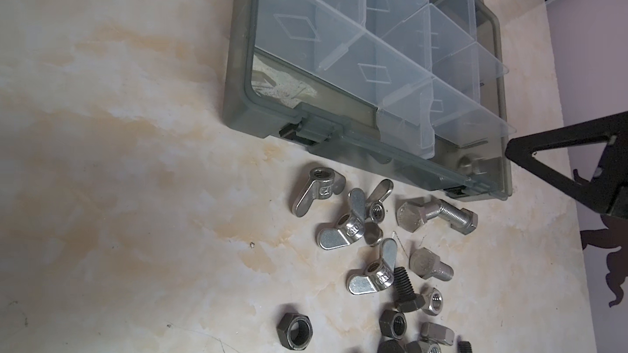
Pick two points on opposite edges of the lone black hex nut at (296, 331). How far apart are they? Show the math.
Actual span ~ 2.4 cm
Endpoints: (279, 323), (310, 339)
Span in the image = sqrt((310 - 279)**2 + (339 - 323)**2) = 35 px
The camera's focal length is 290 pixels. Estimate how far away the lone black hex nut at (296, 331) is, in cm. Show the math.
Depth = focal length * actual span / span in the image = 290 * 2.4 / 35 = 19.9 cm
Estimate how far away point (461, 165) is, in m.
0.337
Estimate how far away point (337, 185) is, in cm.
22.6
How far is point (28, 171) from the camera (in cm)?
13.6
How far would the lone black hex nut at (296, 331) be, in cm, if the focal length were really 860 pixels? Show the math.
Depth = focal length * actual span / span in the image = 860 * 2.4 / 35 = 59.0 cm
